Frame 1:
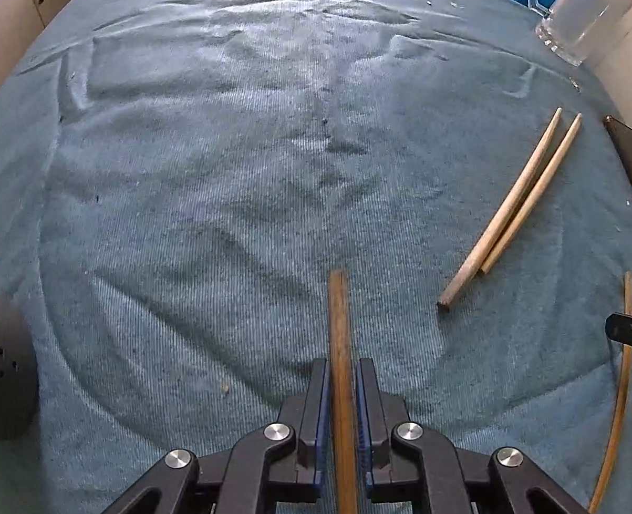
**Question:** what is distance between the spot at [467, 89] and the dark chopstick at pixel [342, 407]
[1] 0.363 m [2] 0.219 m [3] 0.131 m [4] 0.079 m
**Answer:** [2] 0.219 m

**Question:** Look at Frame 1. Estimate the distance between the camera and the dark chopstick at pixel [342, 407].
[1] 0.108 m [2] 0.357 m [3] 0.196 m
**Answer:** [1] 0.108 m

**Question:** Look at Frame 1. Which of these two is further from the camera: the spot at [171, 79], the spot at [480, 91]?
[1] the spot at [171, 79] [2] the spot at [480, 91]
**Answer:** [2] the spot at [480, 91]

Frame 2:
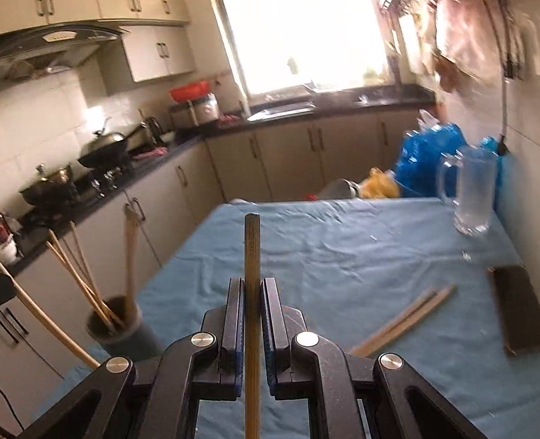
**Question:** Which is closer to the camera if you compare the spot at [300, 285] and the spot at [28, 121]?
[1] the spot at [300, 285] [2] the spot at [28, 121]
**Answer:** [1] the spot at [300, 285]

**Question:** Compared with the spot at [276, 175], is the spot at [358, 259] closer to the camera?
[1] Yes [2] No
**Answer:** [1] Yes

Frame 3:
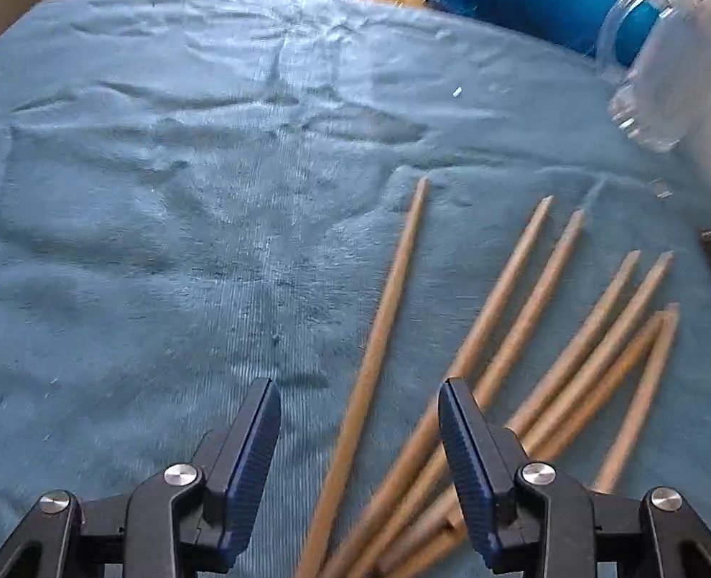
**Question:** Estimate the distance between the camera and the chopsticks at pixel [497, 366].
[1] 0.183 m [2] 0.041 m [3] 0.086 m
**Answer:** [1] 0.183 m

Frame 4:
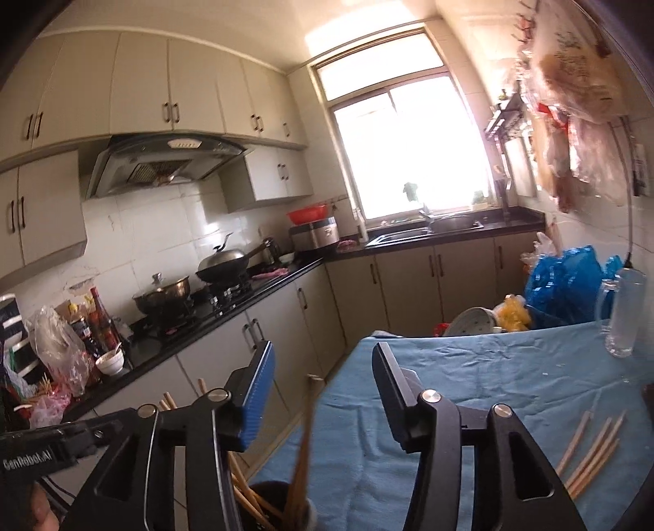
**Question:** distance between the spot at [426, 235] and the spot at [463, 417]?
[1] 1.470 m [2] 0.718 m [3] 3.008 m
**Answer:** [1] 1.470 m

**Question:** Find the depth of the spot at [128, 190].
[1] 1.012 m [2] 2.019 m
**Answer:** [1] 1.012 m

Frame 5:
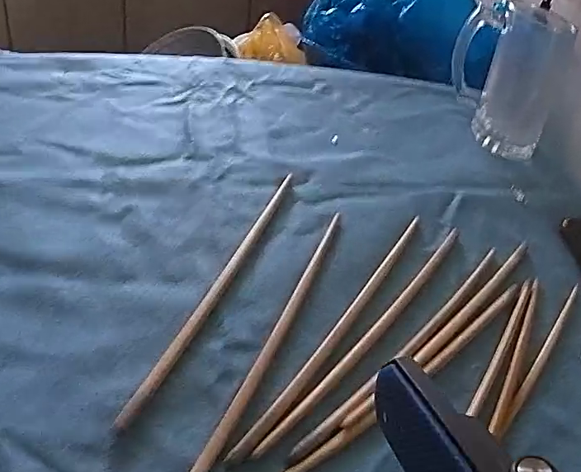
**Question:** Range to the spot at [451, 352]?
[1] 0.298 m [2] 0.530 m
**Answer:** [1] 0.298 m

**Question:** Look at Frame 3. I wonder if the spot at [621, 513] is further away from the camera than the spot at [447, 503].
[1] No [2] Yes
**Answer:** [1] No

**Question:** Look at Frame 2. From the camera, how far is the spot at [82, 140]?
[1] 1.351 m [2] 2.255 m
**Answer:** [1] 1.351 m

